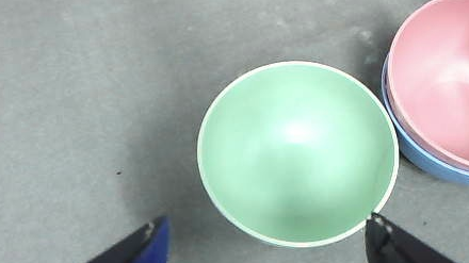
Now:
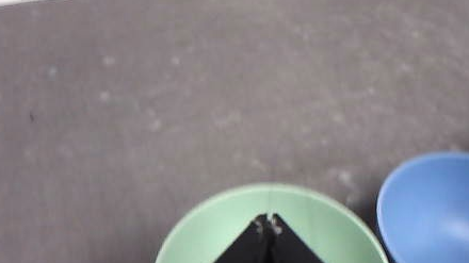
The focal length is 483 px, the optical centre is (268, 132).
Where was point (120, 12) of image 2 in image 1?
out of view
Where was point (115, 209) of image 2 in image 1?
[154, 72]
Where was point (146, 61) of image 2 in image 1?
out of view
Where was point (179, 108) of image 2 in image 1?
out of view
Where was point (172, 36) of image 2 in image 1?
out of view
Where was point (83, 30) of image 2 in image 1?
out of view
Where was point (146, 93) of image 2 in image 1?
out of view
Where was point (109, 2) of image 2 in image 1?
out of view
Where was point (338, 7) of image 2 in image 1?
out of view
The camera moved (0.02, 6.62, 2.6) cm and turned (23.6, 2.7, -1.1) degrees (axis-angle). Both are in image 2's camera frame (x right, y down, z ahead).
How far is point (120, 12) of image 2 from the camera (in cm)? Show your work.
Same point in image 1: out of view, so can't triangulate
Estimated depth: about 71.9 cm
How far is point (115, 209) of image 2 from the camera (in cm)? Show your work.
Same point in image 1: (154, 72)
Lens distortion: small
Corrected for the turn = (154, 72) rotated by (-23.6, -2.7, 1.1) degrees = (124, 273)
Parallax in y = 273 - 209 = 64 px
Pixels from centre = 273 - 132 = 141 px
Depth = (focal length * move down - pixels from centre * move ahead) / parallax = (483 * 6.62 - 141 * 2.6) / 64 = (3197.46 - 366.6) / 64 = 2830.86 / 64 = 44.2 cm
